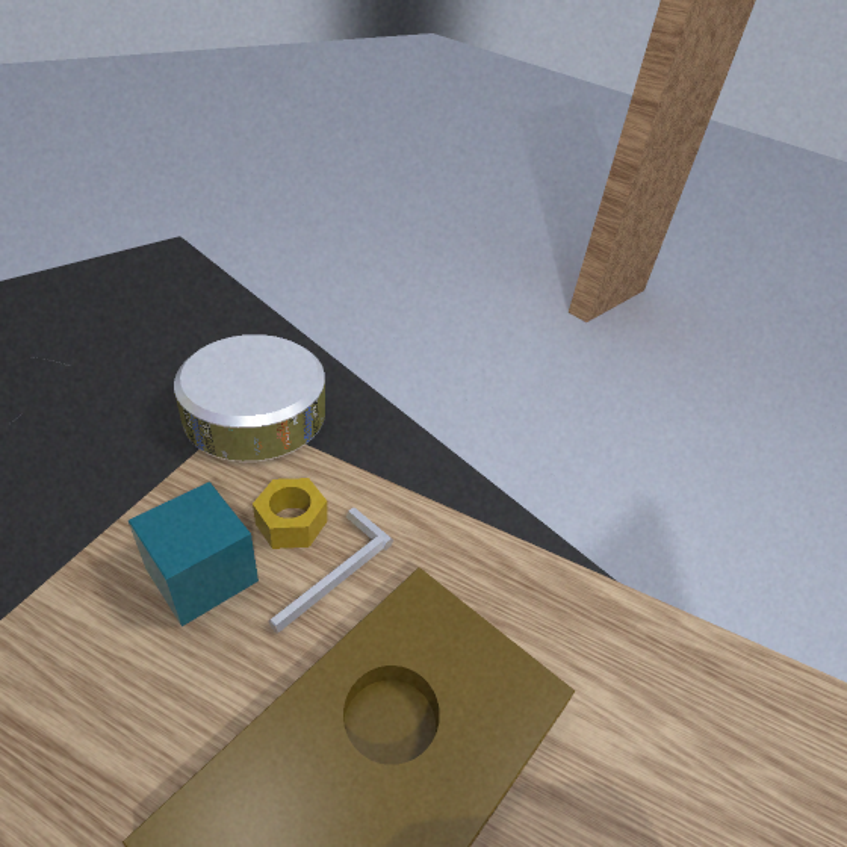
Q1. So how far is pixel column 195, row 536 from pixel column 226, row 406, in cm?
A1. 8.9 cm.

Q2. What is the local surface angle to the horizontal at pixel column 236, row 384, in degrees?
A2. 0 degrees.

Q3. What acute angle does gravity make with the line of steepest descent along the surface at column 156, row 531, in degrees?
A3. 90 degrees.

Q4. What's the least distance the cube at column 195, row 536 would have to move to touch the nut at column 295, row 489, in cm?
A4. 1.5 cm.

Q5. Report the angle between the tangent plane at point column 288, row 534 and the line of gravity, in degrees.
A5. 2 degrees.

